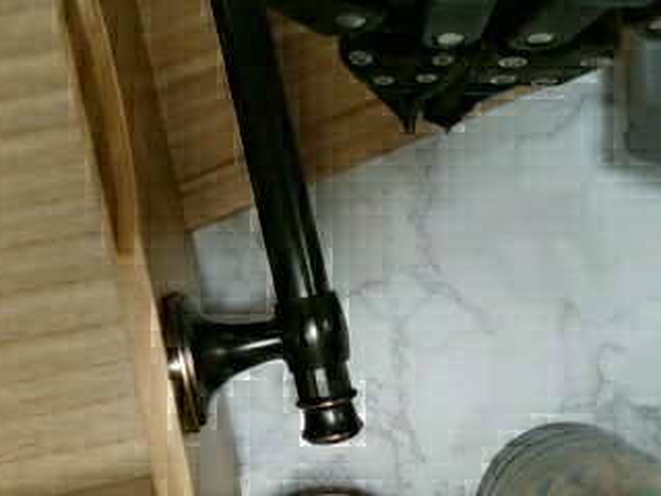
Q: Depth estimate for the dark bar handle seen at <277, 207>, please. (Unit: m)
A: 0.243 metres
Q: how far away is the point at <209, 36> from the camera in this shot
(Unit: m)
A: 0.314 metres
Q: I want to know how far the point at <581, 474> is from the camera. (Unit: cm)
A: 26.9 centimetres
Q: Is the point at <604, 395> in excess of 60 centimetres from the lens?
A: Nope
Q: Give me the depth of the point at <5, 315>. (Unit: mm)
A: 305 millimetres
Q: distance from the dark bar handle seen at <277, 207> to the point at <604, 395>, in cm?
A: 19.8 centimetres
